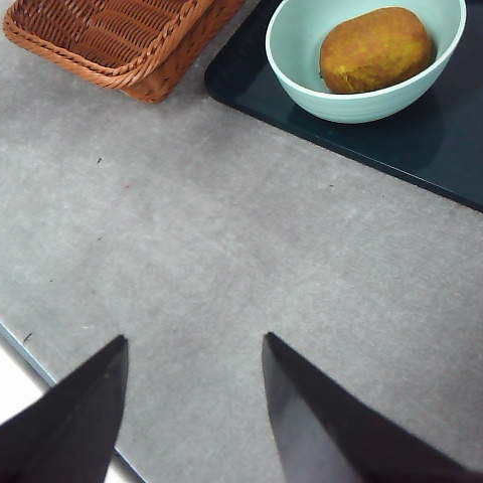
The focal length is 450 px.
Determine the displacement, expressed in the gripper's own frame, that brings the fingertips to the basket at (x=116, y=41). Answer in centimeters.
7.5 left, then 9.2 up, then 37.9 forward
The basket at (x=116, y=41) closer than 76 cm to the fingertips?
Yes
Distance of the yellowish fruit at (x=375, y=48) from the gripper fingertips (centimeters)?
25.3
